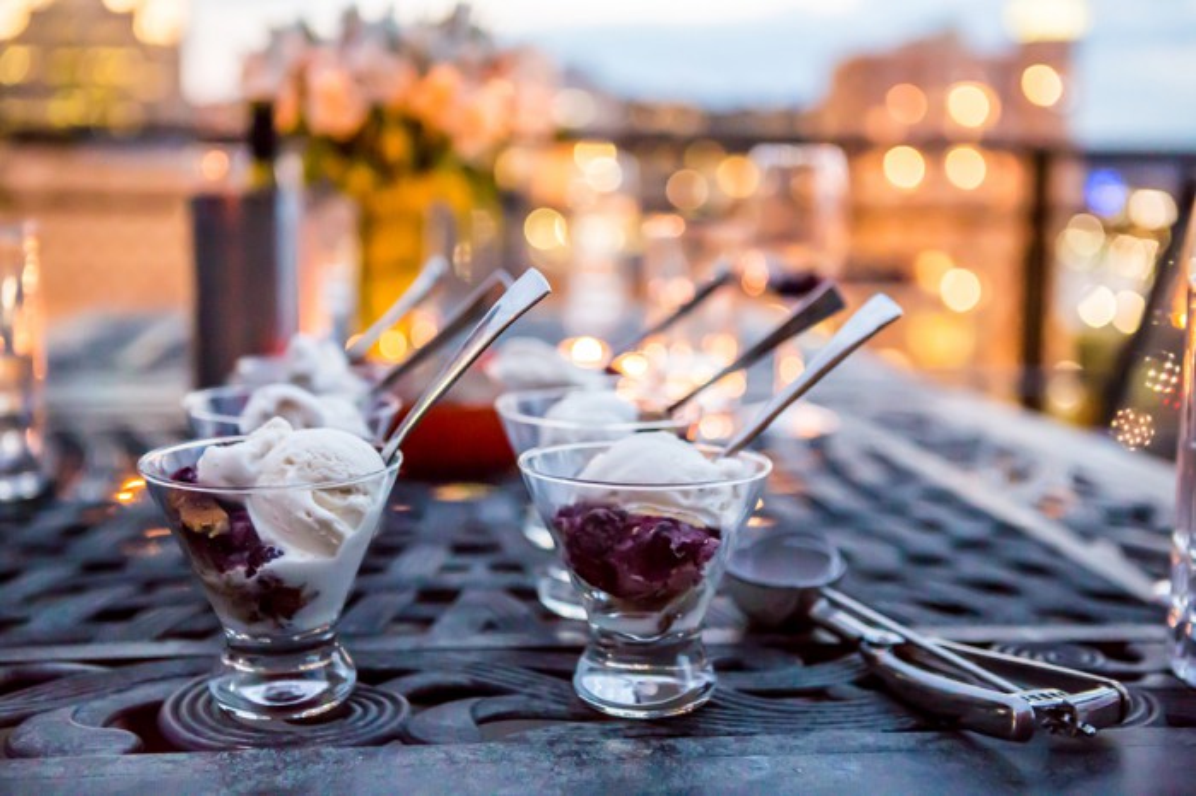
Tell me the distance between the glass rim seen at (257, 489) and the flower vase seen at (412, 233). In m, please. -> 0.877 metres
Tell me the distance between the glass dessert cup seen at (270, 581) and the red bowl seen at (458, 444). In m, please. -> 0.479 metres
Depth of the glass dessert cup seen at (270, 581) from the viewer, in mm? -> 669 millimetres
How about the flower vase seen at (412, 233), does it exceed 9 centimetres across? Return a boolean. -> True
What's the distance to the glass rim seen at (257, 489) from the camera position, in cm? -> 65.0 centimetres
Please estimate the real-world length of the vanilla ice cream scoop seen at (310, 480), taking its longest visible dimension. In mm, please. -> 70 millimetres
